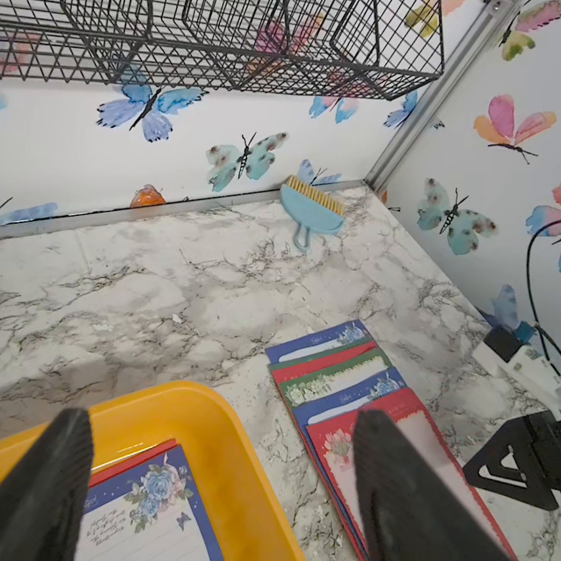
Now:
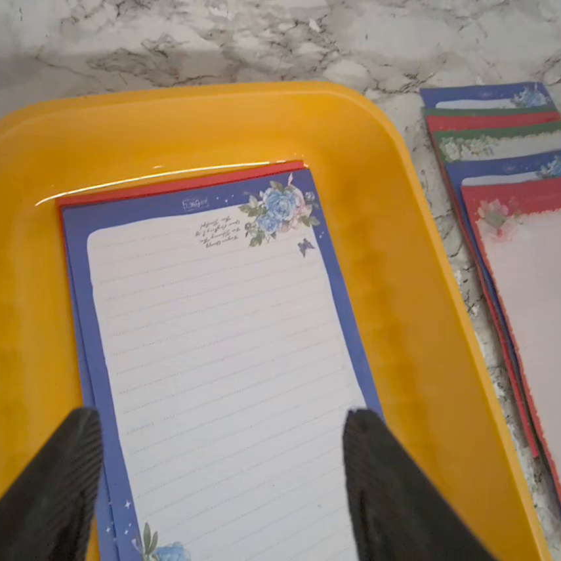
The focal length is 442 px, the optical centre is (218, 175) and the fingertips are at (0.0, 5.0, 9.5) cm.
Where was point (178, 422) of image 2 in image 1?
out of view
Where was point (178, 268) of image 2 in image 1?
out of view
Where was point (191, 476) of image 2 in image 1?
out of view
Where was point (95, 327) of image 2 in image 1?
out of view
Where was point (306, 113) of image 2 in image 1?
[167, 405]
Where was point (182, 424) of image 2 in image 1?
out of view
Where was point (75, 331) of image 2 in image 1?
out of view
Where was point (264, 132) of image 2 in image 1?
[139, 425]
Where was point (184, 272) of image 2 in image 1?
out of view
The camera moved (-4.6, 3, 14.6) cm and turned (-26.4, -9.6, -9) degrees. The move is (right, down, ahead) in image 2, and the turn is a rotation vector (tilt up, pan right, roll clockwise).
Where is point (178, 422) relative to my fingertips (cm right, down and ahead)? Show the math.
Match in image 1: out of view, so can't triangulate
Depth ≈ 24.0 cm
Right of the camera ≈ -2.2 cm
Down from the camera ≈ 12.6 cm
From the fingertips = (right, down, depth) − fingertips = (-2.2, 12.6, 24.0) − (0.0, 5.0, 9.5) = (-2.2, 7.6, 14.5) cm
Between the fingers? no
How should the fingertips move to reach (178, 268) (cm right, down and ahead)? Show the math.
Match in image 1: out of view, so can't triangulate
Depth ≈ 26.6 cm
Right of the camera ≈ -2.4 cm
Down from the camera ≈ 5.3 cm
From the fingertips = (right, down, depth) − fingertips = (-2.4, 5.3, 26.6) − (0.0, 5.0, 9.5) = (-2.4, 0.3, 17.1) cm
Between the fingers? no
